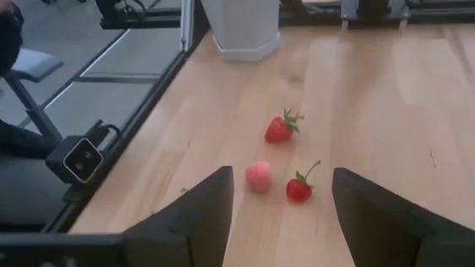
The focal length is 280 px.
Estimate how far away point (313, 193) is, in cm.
30.7
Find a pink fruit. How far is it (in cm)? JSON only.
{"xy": [257, 172], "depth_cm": 30.4}
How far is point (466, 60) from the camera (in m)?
0.44
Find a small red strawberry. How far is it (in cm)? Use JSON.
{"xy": [282, 126], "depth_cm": 35.2}
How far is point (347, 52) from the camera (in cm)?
49.6
